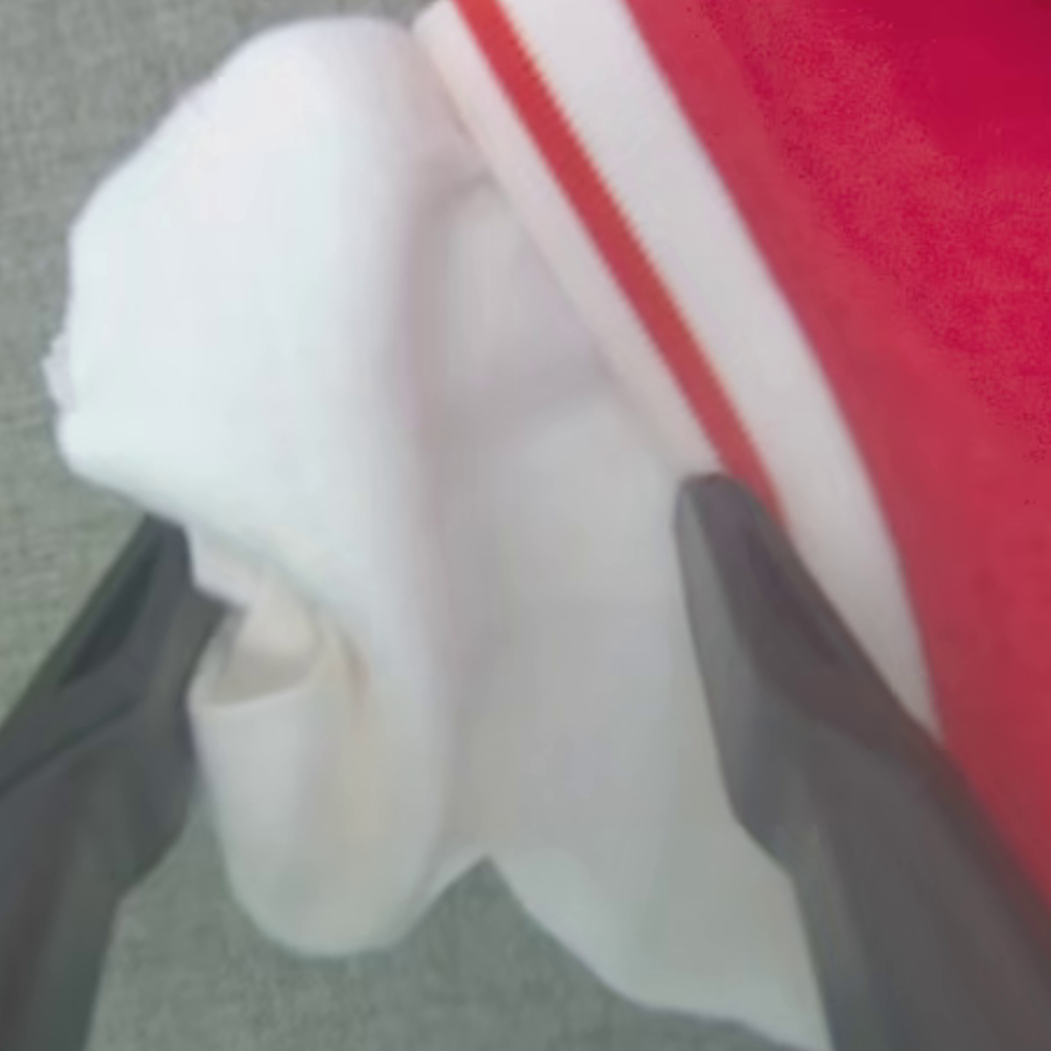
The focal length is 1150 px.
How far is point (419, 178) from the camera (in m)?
0.098
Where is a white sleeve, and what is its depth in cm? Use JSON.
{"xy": [337, 391], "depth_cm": 9.4}
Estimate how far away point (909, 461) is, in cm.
10.3
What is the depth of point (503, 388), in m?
0.104
